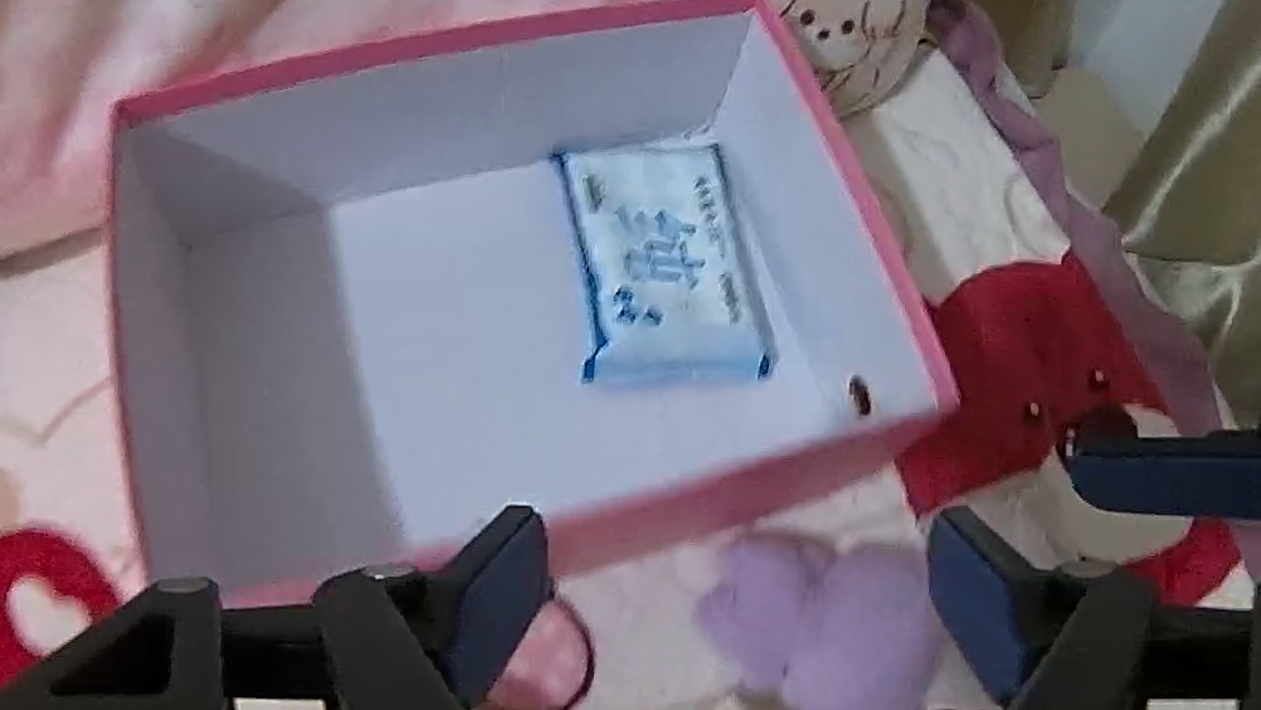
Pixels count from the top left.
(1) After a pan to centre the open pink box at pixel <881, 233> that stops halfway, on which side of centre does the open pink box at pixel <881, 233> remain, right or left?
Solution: right
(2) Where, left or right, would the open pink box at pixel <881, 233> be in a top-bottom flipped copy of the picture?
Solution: right
